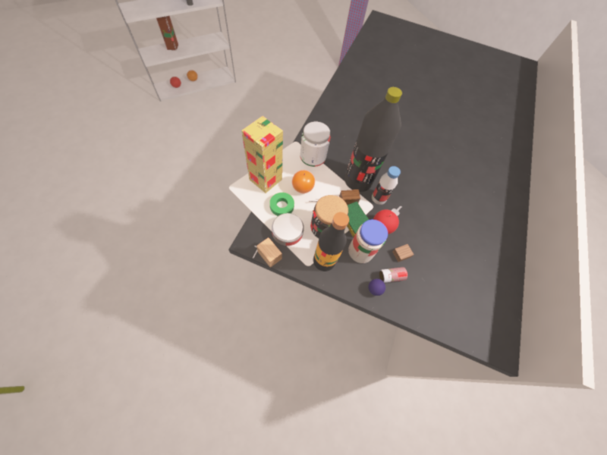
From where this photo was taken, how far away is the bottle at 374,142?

~67.5 cm

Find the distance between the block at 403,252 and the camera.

~75.6 cm

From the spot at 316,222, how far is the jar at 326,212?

~4.1 cm

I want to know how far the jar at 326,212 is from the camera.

~69.5 cm

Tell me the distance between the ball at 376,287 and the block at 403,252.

~13.3 cm

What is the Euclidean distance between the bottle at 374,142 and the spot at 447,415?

~146.3 cm

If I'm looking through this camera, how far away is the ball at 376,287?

~69.0 cm

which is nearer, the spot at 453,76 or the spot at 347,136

the spot at 347,136

